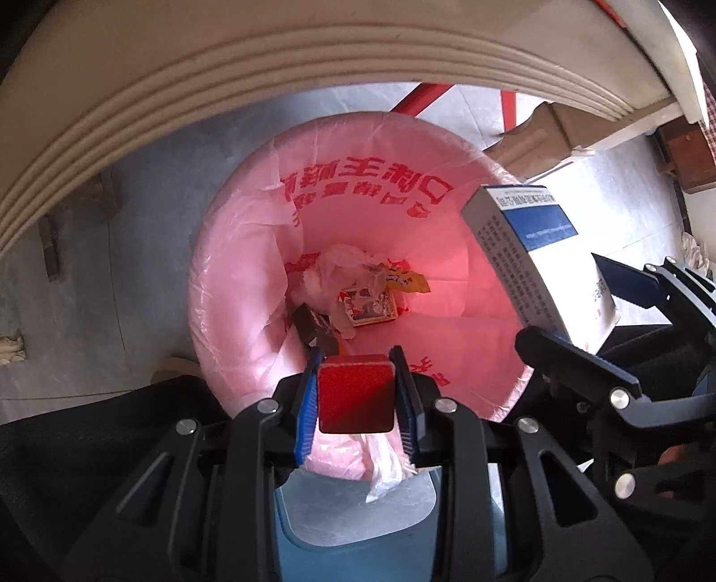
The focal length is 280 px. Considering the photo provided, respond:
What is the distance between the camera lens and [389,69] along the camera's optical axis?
78mm

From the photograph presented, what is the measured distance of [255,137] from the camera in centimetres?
41.5

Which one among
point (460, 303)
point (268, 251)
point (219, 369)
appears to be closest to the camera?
point (219, 369)

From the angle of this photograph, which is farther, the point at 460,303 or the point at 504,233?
the point at 460,303

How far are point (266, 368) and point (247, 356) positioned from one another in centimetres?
2.3

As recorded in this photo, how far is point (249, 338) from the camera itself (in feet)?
0.655

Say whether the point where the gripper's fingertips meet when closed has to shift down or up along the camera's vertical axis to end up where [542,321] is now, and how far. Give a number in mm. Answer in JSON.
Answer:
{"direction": "up", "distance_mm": 22}

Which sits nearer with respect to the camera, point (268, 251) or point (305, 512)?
point (268, 251)

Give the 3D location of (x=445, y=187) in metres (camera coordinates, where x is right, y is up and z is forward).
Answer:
(0.076, 0.087, 0.221)

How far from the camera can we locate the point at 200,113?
6.9 cm

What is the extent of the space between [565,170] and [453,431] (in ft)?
2.762

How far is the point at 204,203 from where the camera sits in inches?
15.67

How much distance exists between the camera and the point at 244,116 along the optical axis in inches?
16.20

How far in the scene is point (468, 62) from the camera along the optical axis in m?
0.076

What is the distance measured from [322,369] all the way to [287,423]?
0.028 m

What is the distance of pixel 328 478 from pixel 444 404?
46.8cm

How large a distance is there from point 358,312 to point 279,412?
1.077ft

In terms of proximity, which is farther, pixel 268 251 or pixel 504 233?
pixel 268 251

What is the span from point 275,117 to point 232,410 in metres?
0.487

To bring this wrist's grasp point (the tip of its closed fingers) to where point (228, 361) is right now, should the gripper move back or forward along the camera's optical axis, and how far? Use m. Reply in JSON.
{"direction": "forward", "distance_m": 0.025}

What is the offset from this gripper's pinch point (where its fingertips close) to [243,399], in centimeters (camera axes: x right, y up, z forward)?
(-7.0, -3.4, 1.9)

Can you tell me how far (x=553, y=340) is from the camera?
0.077 m

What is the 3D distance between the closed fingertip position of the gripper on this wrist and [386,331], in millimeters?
269

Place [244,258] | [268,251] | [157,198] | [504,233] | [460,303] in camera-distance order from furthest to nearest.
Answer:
[157,198], [460,303], [268,251], [244,258], [504,233]

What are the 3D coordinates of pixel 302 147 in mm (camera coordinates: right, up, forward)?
(-38, 94, 165)

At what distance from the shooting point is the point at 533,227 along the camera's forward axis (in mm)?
96

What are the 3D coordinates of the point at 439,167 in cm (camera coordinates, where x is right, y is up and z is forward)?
(6.7, 9.8, 20.3)
